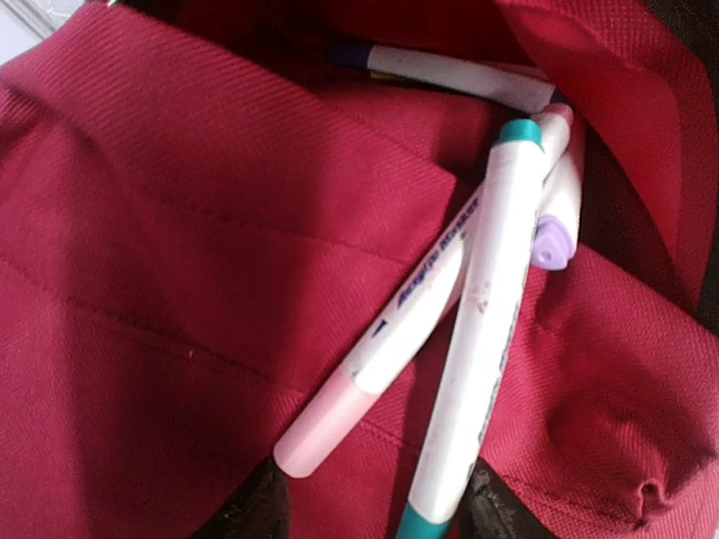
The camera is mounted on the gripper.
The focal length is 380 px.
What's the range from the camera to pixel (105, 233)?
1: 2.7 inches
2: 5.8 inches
1
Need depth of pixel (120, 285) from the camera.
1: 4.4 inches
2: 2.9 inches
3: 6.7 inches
2
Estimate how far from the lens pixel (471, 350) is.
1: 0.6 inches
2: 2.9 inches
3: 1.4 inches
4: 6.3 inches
2
